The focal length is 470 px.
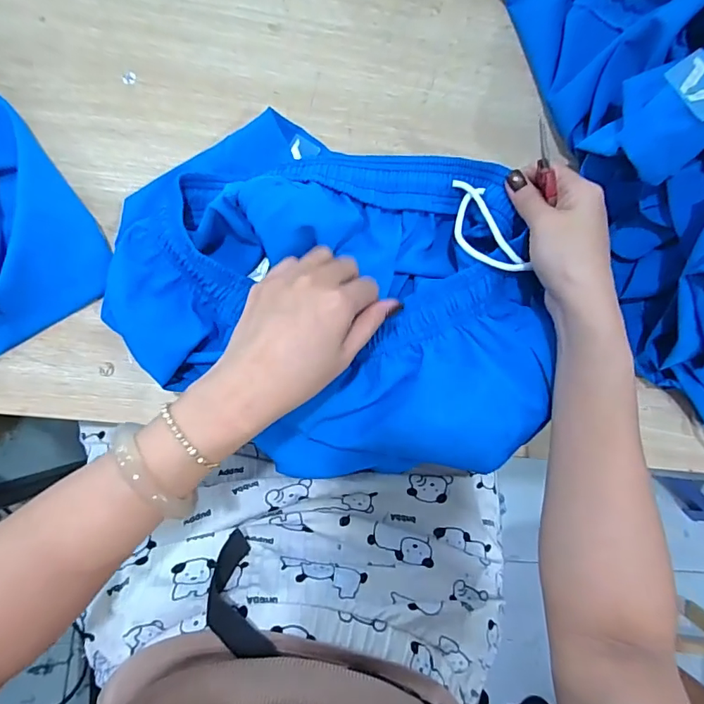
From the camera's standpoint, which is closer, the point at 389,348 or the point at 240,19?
the point at 389,348

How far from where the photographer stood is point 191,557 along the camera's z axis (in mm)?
387

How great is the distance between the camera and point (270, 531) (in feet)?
1.33

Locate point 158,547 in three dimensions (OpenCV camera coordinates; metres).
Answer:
(-0.164, 0.166, 0.402)

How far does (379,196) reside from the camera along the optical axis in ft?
1.27

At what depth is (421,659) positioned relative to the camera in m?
0.36

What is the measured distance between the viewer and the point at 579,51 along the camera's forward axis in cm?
43.0

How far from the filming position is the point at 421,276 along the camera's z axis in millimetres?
397

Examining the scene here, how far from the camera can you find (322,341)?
0.931 feet

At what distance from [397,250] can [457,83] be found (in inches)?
7.63

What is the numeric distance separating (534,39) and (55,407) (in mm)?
543

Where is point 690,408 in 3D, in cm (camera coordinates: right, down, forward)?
(31.0, 5.2, 43.4)

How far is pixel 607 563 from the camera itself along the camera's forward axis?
30.9 cm

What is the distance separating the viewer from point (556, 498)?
34.7 centimetres

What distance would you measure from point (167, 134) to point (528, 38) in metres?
0.35

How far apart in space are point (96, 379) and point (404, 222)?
0.945 ft

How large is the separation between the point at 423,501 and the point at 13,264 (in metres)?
0.40

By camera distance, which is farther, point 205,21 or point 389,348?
point 205,21

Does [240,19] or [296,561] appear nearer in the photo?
[296,561]

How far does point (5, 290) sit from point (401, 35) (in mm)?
412

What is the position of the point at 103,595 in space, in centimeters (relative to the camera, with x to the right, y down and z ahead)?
(-19.4, 19.0, 36.9)
